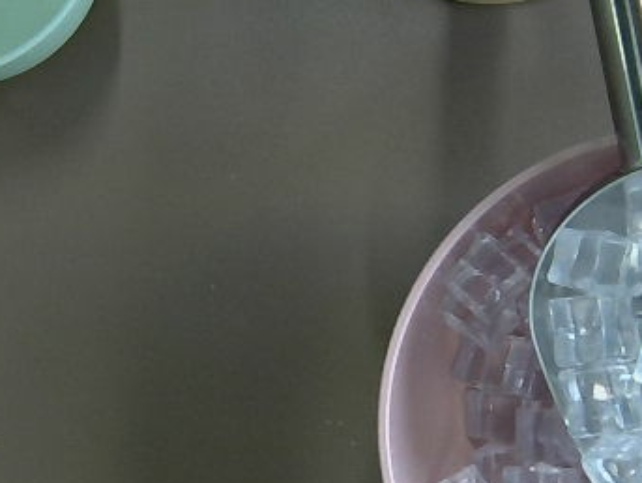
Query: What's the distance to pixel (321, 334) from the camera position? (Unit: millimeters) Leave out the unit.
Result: 385
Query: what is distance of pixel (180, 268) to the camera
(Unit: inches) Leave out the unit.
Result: 15.4
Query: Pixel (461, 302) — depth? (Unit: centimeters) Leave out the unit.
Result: 32.6
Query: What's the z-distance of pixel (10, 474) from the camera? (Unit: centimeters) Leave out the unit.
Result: 38.0
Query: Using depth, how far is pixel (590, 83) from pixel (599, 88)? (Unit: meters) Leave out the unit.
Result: 0.005
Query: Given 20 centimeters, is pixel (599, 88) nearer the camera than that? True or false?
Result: False
